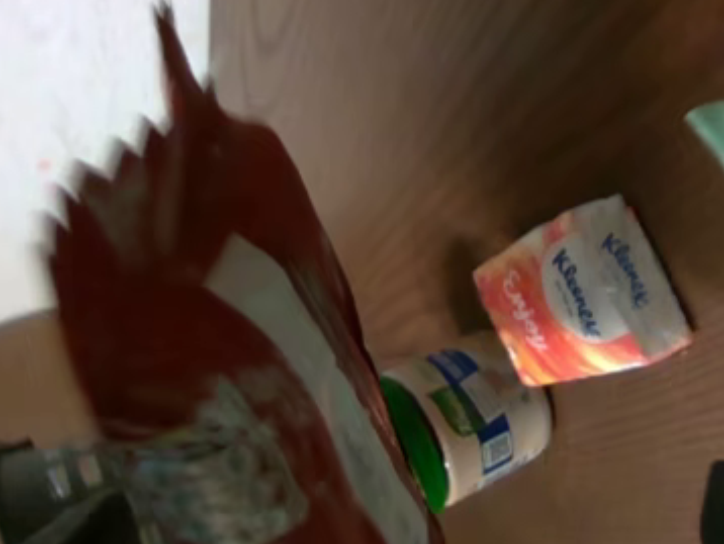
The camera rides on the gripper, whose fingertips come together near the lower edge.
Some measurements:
the jar near 468,415 left/right of gripper - right
the red snack bar wrapper near 221,363 left/right of gripper - left
forward reach from fingertips to the jar near 468,415 - 154 mm
